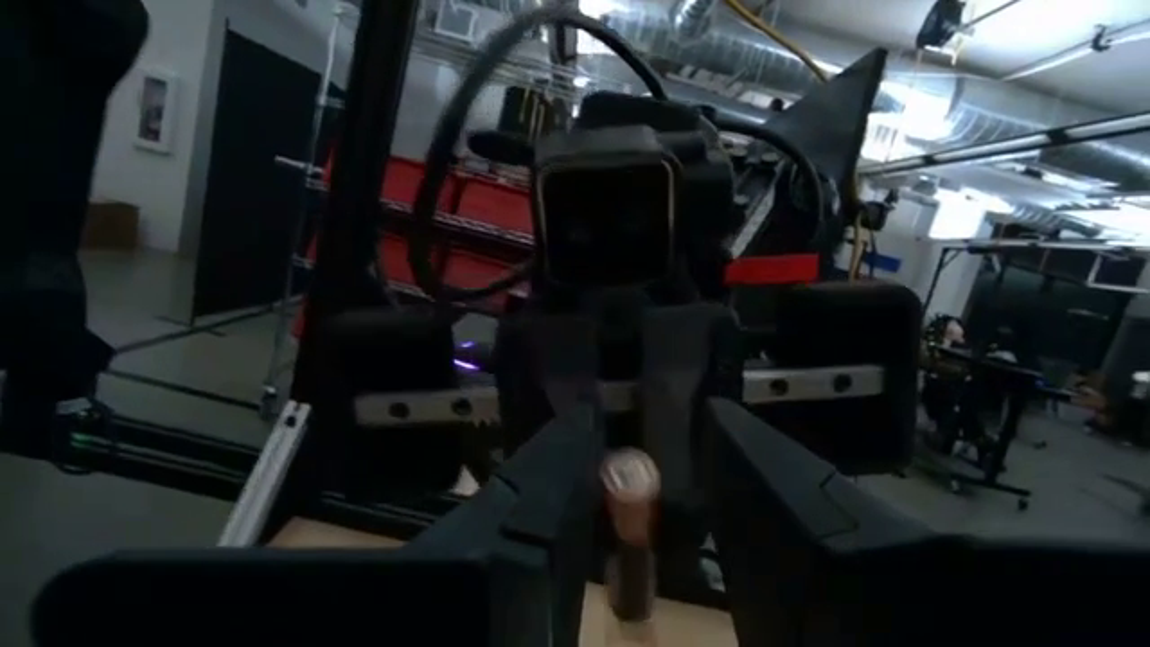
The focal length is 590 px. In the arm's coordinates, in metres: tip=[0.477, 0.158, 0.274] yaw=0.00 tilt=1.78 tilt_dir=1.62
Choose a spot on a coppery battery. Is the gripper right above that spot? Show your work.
Coppery battery: at (629, 473)
Where the gripper would land: (621, 485)
Gap right in the image ≈ 0.002 m
Gap up in the image ≈ 0.003 m
Image right, in the arm's axes = (cos(yaw), sin(yaw)) = (cos(0.00), sin(0.00)) = (1.000, 0.000)
Image up, in the arm's axes = (-sin(yaw), cos(yaw)) = (0.000, 1.000)
Move = gap right · image right + gap up · image up = 0.002 · (1.000, 0.000) + 0.003 · (0.000, 1.000) = (0.002, 0.003) m
New position = tip + move = (0.477, 0.158) + (0.002, 0.003) = (0.479, 0.161) m
Length of the move = √(0.002² + 0.003²) = 0.004 m
Lined up (within 0.02 m)? 0.004 < 0.02, so yes
